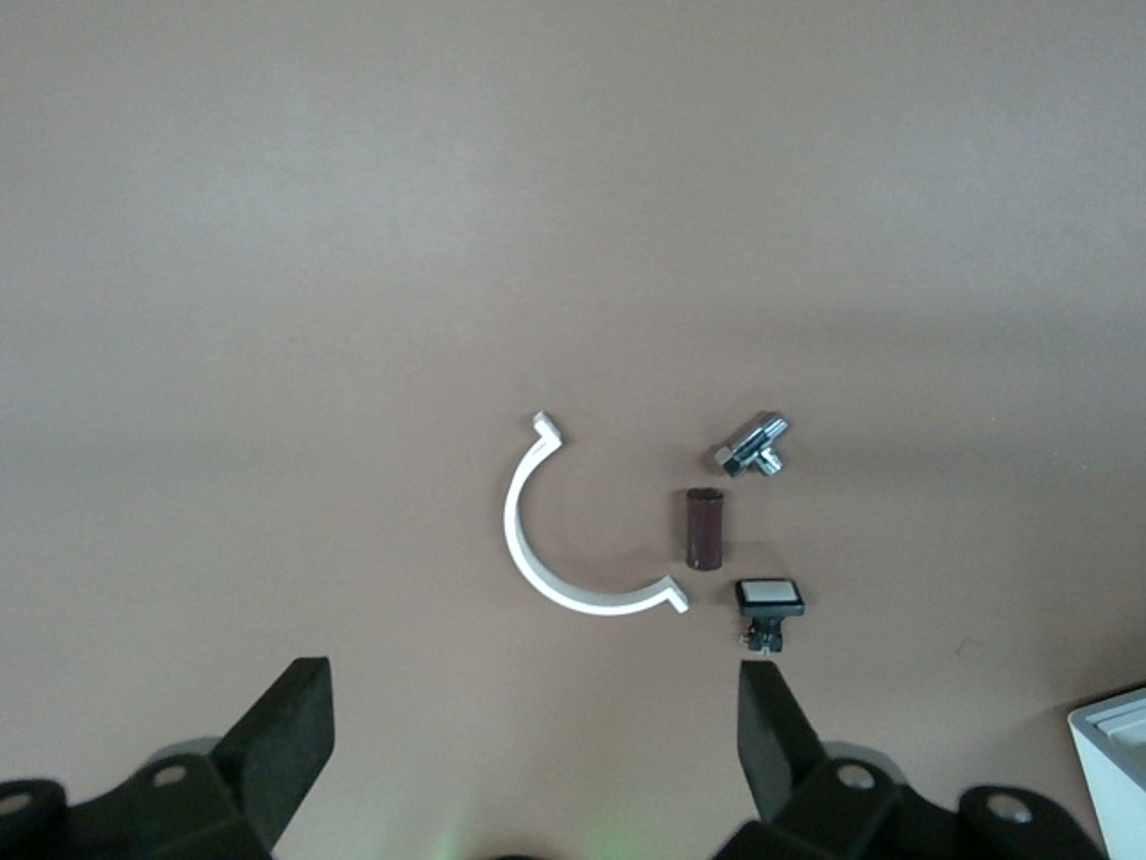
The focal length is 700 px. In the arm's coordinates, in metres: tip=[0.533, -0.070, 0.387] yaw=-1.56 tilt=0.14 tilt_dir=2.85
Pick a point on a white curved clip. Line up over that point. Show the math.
White curved clip: at (586, 601)
Spot straight below the gripper: (586, 405)
Offset right in the picture: about -0.002 m
Offset up in the picture: about -0.163 m
Picture right, in the arm's axes = (cos(yaw), sin(yaw)) = (cos(-1.56), sin(-1.56)) = (0.011, -1.000)
Picture up, in the arm's axes = (-sin(yaw), cos(yaw)) = (1.000, 0.011)
Move = offset right * picture right + offset up * picture up = -0.002 * (0.011, -1.000) + (-0.163) * (1.000, 0.011) = (-0.163, 0.000) m
New position = tip + move = (0.533, -0.070) + (-0.163, 0.000) = (0.370, -0.070) m
Length of the move = sqrt((-0.163)^2 + 0.000^2) = 0.163 m
Already lined up (within 0.02 m)? 0.163 >= 0.02, so no
